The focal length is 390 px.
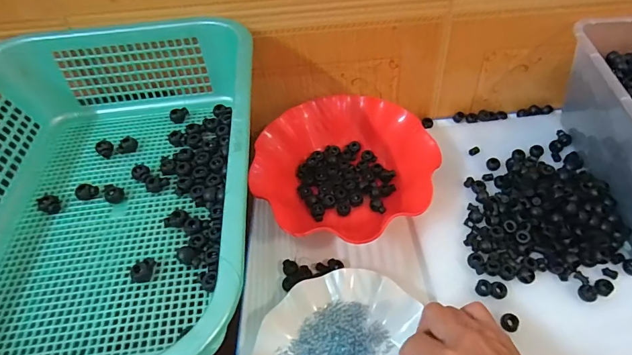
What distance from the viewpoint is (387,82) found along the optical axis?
539 mm

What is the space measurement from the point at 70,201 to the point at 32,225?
0.04 metres

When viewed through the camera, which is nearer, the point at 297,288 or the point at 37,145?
the point at 297,288

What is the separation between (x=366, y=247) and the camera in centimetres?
46.7

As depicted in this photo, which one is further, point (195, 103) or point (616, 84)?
point (195, 103)

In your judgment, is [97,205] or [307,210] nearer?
[97,205]

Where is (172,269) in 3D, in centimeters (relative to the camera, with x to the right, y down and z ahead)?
(-12.9, 8.3, 36.5)

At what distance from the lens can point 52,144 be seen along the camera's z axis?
1.574 ft

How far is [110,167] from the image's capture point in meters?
0.45

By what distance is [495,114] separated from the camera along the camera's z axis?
1.894 ft

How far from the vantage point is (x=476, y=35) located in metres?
0.50

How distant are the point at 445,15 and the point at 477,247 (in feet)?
0.93

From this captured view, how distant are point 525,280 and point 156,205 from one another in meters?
0.39

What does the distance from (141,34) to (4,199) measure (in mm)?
225

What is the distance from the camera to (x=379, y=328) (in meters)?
0.40

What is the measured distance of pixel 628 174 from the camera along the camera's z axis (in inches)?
15.24

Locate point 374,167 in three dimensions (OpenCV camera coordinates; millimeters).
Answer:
(81, -14, 526)

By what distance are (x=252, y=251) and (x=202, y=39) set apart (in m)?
0.26

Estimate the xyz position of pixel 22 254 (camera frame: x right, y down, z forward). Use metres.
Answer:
(-0.278, 0.073, 0.396)

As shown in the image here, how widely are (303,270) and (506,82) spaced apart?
0.39 m

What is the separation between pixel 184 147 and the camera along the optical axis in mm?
451
